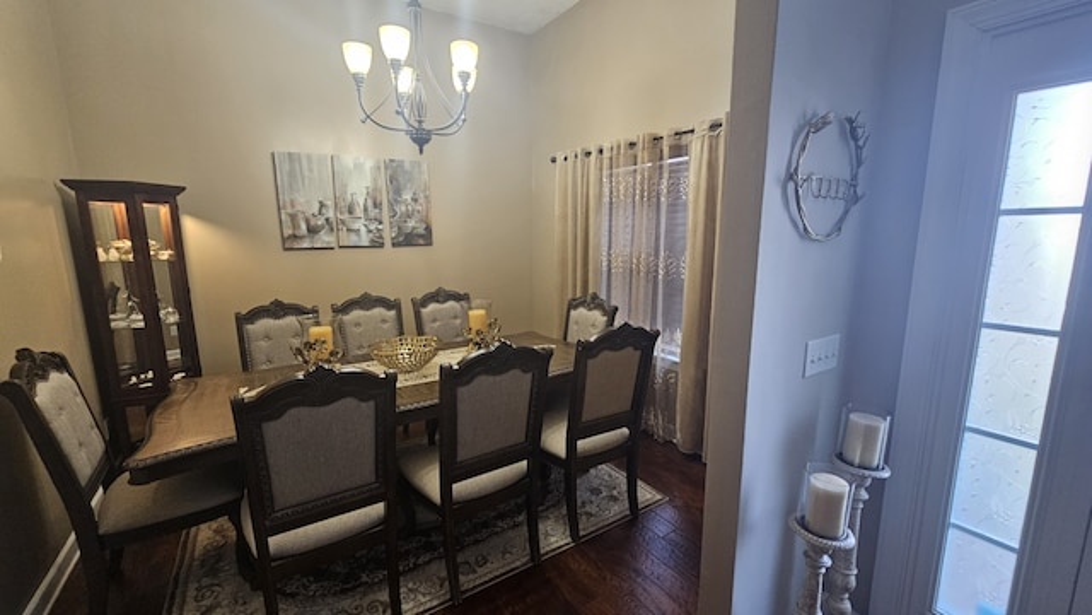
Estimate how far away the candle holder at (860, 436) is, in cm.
133.1
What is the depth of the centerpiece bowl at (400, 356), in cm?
227.3
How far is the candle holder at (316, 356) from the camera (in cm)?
207.0
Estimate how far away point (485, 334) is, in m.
2.523
